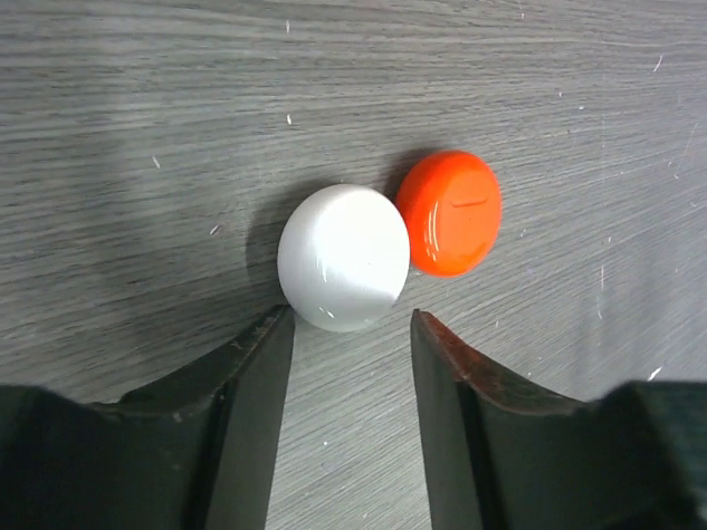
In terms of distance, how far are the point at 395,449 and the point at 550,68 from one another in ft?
0.64

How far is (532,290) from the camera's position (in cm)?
23.6

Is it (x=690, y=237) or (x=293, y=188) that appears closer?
(x=293, y=188)

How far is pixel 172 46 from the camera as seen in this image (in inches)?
4.57

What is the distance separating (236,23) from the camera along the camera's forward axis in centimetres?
12.4

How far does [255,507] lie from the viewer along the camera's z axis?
0.10 meters

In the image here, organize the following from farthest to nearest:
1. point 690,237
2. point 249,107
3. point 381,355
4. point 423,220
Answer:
point 690,237
point 381,355
point 423,220
point 249,107

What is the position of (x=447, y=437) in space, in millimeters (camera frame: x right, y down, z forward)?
(19, 36, 90)

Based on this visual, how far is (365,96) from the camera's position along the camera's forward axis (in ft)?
0.50

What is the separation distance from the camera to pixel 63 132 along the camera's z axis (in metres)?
0.11

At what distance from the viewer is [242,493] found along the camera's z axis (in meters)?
0.09

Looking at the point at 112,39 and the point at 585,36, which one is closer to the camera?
the point at 112,39

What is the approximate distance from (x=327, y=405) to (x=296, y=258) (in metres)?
0.07

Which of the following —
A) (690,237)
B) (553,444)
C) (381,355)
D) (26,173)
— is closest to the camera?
(553,444)

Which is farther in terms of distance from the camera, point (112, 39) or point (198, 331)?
point (198, 331)

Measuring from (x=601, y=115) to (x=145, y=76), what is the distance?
23.4 centimetres

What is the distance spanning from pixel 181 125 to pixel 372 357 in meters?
0.11

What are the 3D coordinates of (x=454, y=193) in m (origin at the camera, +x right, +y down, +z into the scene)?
(0.036, -0.026, 0.158)

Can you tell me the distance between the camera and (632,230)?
29.1 centimetres

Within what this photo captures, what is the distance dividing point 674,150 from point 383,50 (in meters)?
0.26

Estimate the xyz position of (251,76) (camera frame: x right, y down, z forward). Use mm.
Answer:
(-30, -56, 129)

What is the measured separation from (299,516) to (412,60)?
0.18m

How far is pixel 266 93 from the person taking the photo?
0.436 feet
